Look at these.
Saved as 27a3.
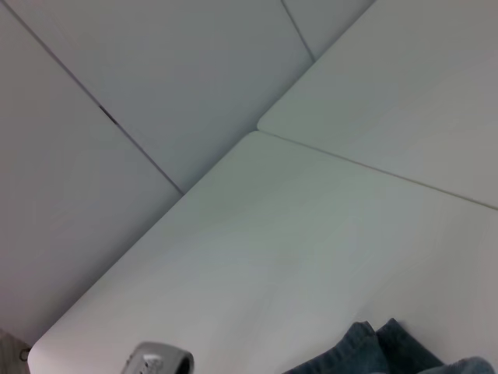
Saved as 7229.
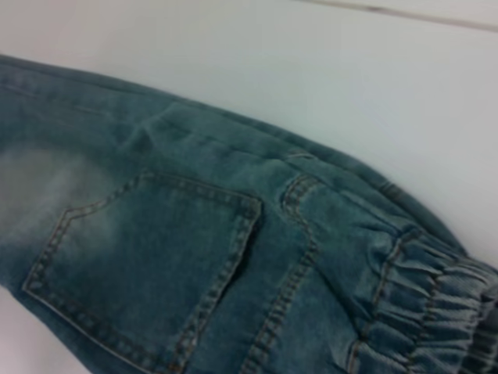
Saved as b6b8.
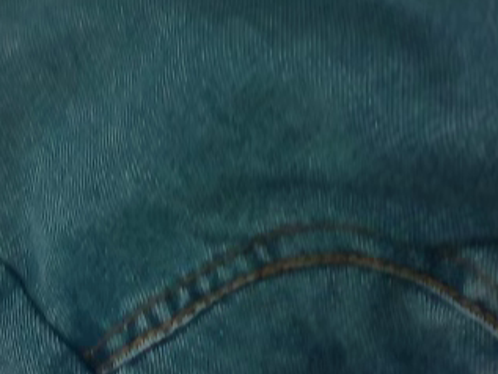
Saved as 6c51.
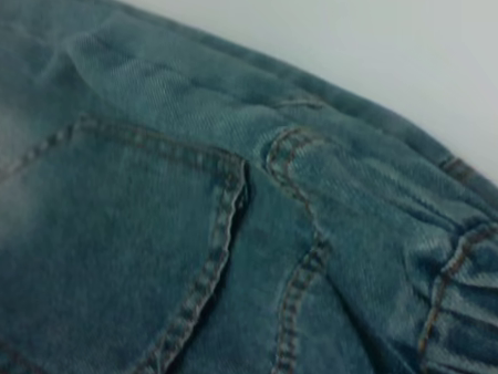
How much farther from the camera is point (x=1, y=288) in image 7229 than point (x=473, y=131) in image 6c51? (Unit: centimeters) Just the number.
6.6

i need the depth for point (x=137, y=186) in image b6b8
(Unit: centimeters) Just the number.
20.6

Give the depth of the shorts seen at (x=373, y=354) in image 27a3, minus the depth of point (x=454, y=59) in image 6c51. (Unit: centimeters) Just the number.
17.2

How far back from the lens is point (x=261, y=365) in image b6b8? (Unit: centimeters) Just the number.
20.9

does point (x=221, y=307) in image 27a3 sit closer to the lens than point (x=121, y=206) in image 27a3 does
Yes

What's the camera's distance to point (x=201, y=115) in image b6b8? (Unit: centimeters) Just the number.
20.3

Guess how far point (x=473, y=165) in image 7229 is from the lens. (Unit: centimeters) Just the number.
27.8

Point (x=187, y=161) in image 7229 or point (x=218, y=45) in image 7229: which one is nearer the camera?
point (x=187, y=161) in image 7229

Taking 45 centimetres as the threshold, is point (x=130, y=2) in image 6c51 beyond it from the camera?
No

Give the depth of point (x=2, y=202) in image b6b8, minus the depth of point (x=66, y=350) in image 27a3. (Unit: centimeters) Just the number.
-56.9

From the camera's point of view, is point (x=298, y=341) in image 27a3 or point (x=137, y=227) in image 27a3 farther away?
point (x=137, y=227) in image 27a3

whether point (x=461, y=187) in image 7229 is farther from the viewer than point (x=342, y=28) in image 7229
No

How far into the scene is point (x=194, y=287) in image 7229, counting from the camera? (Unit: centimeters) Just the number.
28.8

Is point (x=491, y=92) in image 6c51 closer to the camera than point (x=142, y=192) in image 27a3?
Yes

